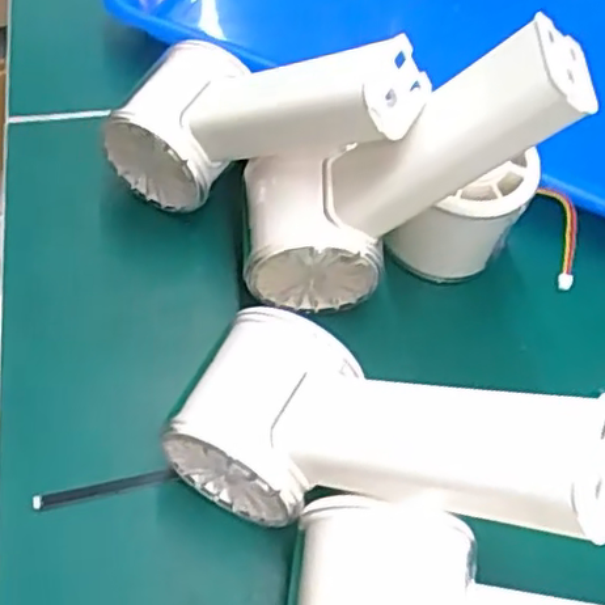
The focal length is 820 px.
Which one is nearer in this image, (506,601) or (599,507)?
(599,507)

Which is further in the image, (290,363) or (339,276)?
(339,276)

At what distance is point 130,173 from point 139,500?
0.148 metres

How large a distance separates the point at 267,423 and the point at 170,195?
137 millimetres

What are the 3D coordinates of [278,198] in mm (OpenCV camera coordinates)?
(-11, -46, 360)

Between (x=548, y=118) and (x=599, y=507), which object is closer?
(x=599, y=507)

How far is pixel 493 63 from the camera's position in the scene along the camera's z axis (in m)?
0.278

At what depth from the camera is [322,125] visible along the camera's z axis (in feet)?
0.949

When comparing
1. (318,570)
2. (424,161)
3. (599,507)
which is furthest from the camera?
(424,161)

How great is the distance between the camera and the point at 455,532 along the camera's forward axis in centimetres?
27.3

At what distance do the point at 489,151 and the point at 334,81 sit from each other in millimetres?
59

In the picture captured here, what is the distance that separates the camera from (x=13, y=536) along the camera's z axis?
30.0 centimetres

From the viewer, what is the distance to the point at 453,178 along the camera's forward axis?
0.962 ft

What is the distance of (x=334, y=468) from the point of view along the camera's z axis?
0.263 meters

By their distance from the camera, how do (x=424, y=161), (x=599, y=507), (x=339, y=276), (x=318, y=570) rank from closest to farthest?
(x=599, y=507) < (x=318, y=570) < (x=424, y=161) < (x=339, y=276)

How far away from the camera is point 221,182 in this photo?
0.378 m

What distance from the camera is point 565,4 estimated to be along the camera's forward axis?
0.519 metres

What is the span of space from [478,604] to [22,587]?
6.18 inches

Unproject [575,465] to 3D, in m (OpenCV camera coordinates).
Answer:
(0.069, 0.041, 0.214)

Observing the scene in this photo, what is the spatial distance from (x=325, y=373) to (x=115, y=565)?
10.5cm

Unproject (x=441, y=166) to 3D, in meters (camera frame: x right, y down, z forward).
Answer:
(0.049, -0.048, 0.288)

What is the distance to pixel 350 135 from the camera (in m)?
0.288

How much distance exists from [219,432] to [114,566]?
7.0cm
